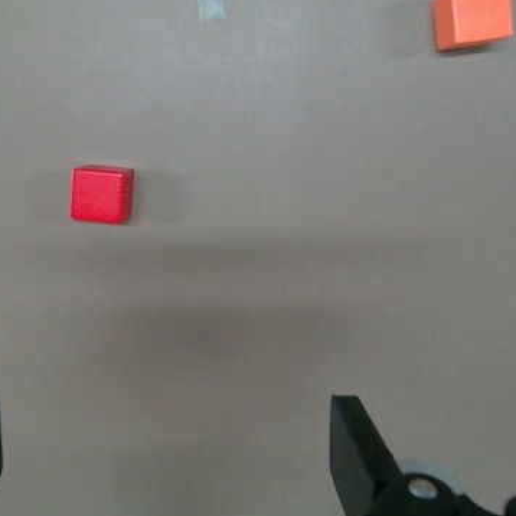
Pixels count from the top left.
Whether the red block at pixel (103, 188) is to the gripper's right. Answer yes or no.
no
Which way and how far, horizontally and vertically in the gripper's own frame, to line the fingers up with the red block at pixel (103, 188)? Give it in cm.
left: 8.1 cm / up: 4.1 cm
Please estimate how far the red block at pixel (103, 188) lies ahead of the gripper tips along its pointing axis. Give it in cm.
35.1 cm
